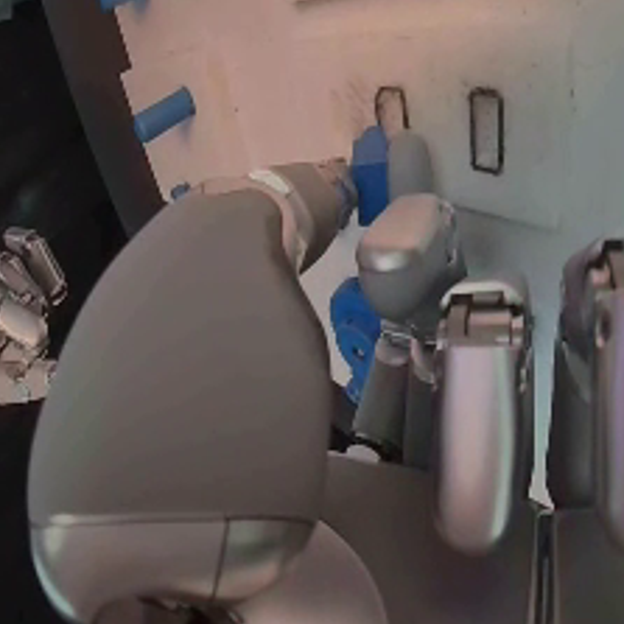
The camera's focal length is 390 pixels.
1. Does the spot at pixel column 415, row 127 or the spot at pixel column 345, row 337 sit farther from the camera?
the spot at pixel column 345, row 337
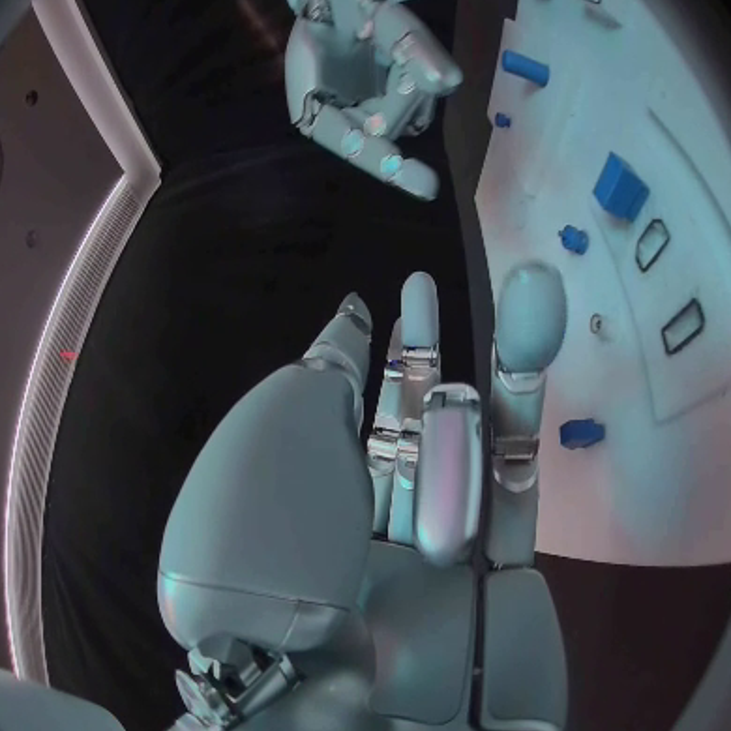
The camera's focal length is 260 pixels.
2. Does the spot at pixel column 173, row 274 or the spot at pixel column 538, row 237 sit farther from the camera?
the spot at pixel column 173, row 274
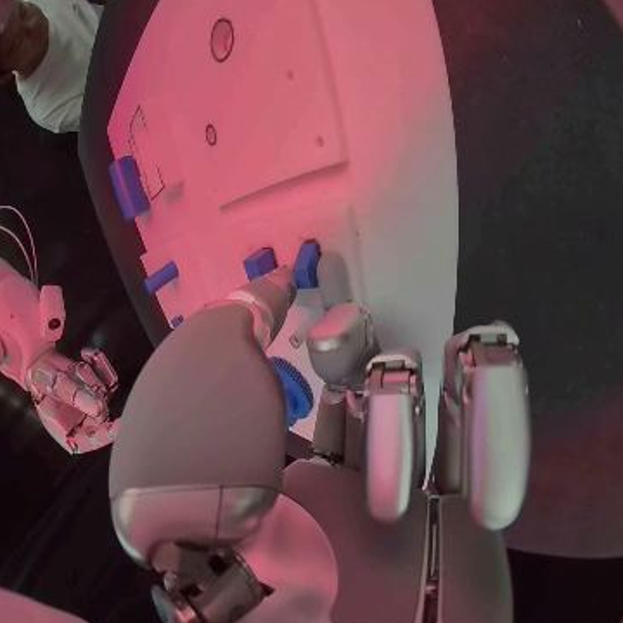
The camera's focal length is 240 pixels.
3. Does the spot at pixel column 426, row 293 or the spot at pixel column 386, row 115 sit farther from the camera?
the spot at pixel column 426, row 293
